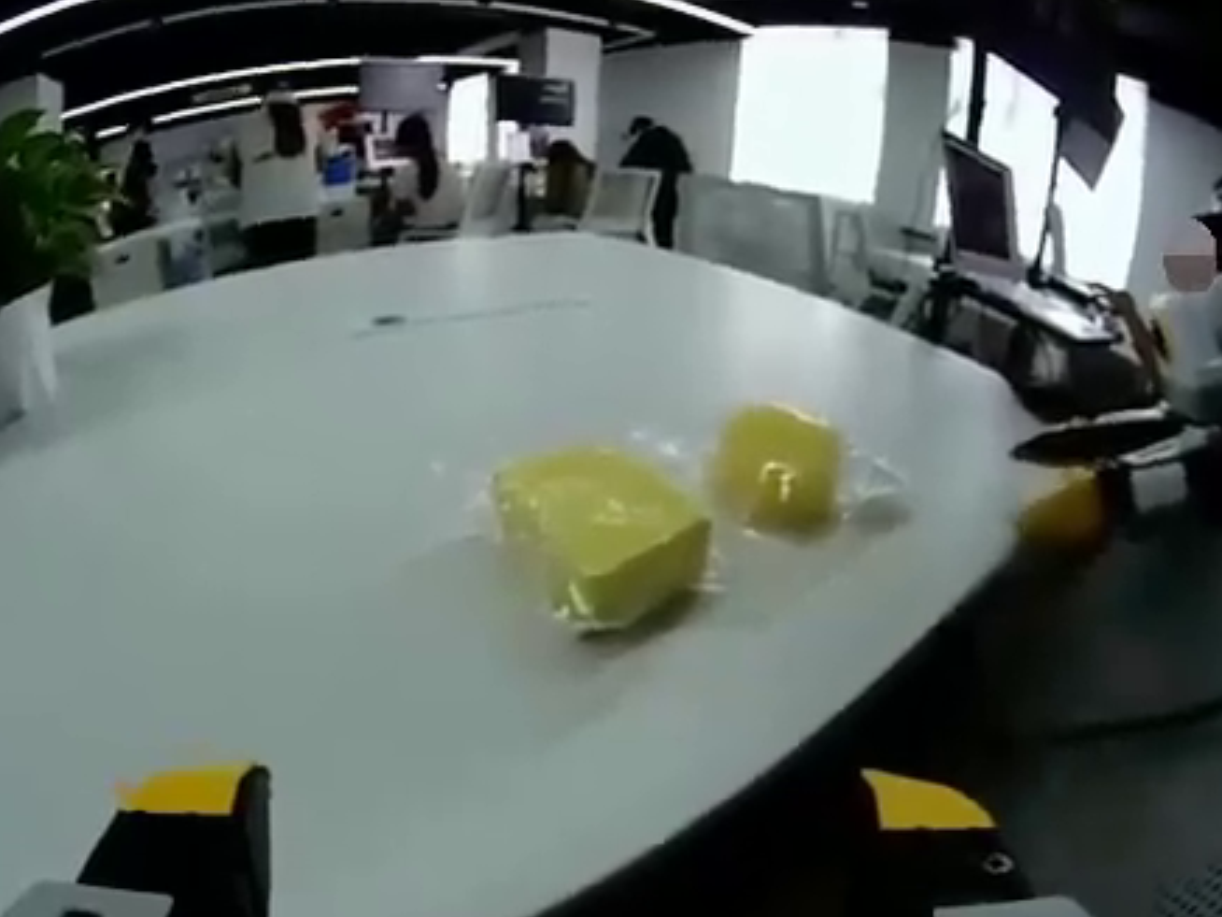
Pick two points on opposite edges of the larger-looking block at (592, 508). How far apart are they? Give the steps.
Actual size: about 9.3 cm
Edges: (552, 451), (663, 607)
Apparent size = sqrt((663 - 552)^2 + (607 - 451)^2) = 191 px
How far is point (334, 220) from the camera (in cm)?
270.2
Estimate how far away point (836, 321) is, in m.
0.755
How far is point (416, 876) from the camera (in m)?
0.156
